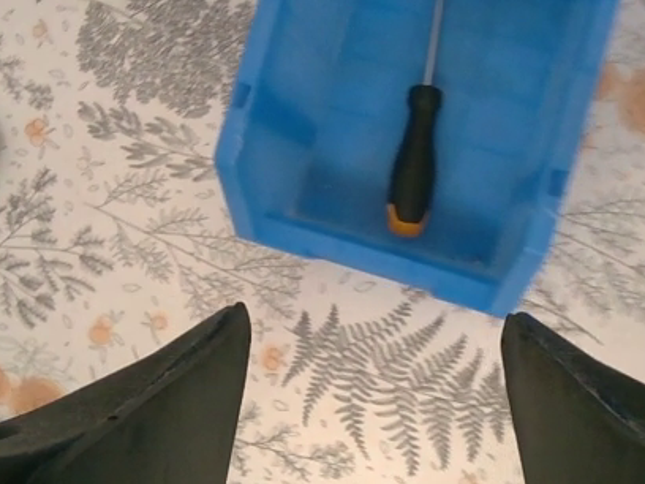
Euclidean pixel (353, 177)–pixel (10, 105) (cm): 24
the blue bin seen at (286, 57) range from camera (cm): 31
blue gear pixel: not in frame
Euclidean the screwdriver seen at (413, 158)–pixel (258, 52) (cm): 11
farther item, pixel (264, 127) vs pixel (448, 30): pixel (448, 30)
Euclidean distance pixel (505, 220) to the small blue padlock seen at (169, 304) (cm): small blue padlock not visible
